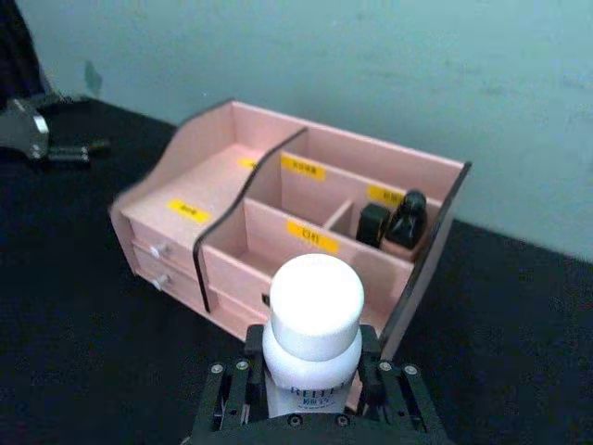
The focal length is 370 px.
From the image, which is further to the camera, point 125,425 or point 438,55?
point 438,55

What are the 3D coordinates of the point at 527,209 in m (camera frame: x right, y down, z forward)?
(0.277, -0.015, 0.430)

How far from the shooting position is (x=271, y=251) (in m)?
0.347

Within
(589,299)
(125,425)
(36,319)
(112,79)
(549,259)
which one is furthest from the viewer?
(112,79)

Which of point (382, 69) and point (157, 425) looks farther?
point (382, 69)

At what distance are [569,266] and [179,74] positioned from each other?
63.6 centimetres

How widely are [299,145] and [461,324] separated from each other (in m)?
0.240

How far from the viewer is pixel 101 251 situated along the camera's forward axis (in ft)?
1.392

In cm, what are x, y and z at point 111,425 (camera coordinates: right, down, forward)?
(-13.9, 15.4, 27.6)

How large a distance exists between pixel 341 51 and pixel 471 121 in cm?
17.7

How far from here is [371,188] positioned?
31.8cm

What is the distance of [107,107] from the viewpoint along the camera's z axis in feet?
2.535

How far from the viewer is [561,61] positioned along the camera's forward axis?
13.38 inches

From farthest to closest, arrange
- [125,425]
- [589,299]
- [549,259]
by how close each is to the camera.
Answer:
[549,259] > [589,299] > [125,425]

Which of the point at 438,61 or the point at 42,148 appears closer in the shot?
the point at 42,148

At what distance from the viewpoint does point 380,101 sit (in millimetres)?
458

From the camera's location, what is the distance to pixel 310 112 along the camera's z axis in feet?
1.720

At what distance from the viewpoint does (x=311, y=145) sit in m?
0.396

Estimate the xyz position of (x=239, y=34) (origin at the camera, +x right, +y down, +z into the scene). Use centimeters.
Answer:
(-7.8, -26.9, 51.9)

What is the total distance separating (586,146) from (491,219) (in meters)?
0.128

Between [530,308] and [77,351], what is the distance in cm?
43.6

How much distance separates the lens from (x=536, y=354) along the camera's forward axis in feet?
1.066

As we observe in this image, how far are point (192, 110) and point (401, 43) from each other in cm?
39.9
